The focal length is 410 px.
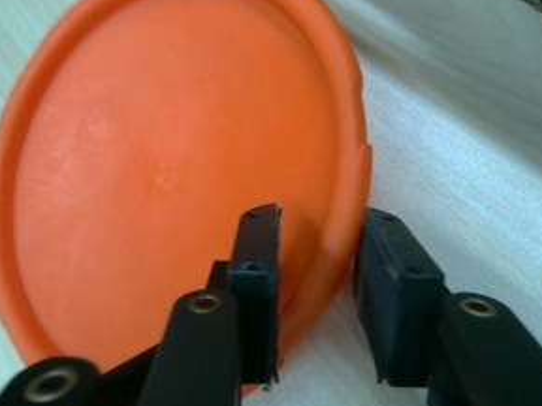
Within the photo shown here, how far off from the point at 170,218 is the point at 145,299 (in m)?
0.025

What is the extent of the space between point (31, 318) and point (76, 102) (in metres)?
0.083

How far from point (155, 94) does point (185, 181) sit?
38 mm

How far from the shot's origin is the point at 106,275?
0.127m

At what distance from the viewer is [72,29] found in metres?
0.164

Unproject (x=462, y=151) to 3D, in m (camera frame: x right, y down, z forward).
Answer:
(0.058, -0.016, 0.124)

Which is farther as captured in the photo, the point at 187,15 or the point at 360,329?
the point at 187,15

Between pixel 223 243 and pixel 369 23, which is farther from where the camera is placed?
pixel 369 23

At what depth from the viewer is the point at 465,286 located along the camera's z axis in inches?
4.46

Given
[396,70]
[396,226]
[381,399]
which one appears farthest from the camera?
[396,70]

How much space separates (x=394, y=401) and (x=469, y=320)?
6.0 cm

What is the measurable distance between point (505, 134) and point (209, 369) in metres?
0.112

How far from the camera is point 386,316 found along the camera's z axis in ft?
0.245

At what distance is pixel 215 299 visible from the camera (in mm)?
70

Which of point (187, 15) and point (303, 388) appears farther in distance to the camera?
point (187, 15)

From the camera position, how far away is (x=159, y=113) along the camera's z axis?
0.143 meters

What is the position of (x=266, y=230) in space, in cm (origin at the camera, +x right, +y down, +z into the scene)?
(-0.1, 0.6, 8.6)

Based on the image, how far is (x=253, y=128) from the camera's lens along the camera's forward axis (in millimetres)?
122

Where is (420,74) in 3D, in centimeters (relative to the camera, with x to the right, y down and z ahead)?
(5.0, -4.3, 13.6)

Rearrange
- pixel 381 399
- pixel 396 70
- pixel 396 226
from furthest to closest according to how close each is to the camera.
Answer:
pixel 396 70, pixel 381 399, pixel 396 226

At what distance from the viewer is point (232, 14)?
0.136 meters

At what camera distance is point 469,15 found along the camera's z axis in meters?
0.136

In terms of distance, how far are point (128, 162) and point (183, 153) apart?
22mm
